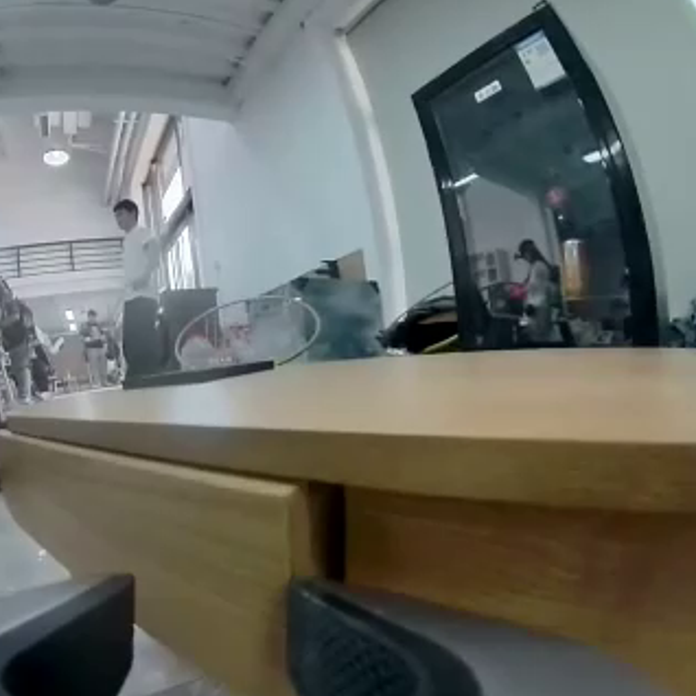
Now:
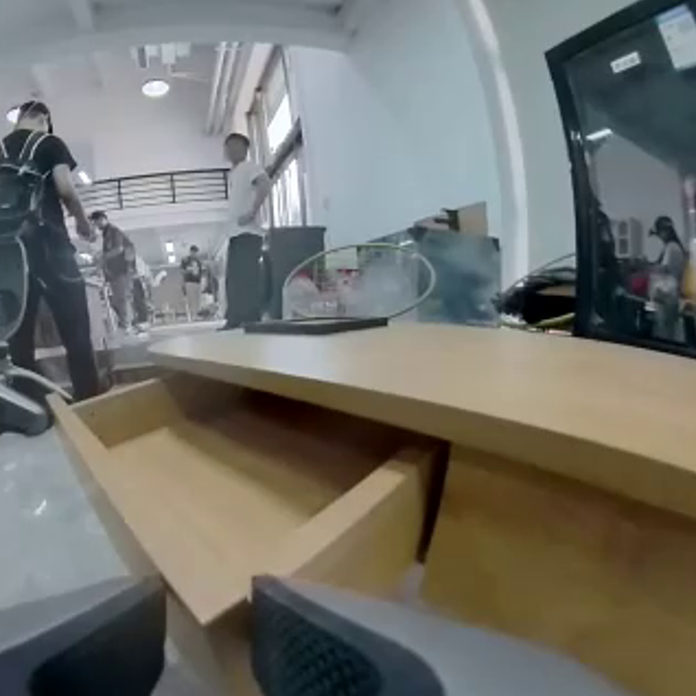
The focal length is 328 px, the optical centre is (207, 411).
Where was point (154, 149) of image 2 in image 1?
[53, 219]
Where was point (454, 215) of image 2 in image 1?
[333, 265]
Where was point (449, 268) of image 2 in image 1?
[333, 313]
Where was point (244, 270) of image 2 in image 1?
[140, 333]
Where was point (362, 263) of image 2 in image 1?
[252, 317]
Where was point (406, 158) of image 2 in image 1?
[287, 218]
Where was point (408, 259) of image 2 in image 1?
[294, 308]
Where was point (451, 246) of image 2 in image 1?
[333, 293]
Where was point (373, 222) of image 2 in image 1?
[260, 279]
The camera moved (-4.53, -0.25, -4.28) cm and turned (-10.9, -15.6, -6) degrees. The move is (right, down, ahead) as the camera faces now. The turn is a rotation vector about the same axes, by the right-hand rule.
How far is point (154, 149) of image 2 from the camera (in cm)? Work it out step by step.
In image 1: (53, 219)
Lens distortion: too large to triangulate
Estimated depth ~ 604.4 cm
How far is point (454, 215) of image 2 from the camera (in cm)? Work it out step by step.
In image 1: (333, 265)
Lens distortion: too large to triangulate
Estimated depth ~ 131.2 cm
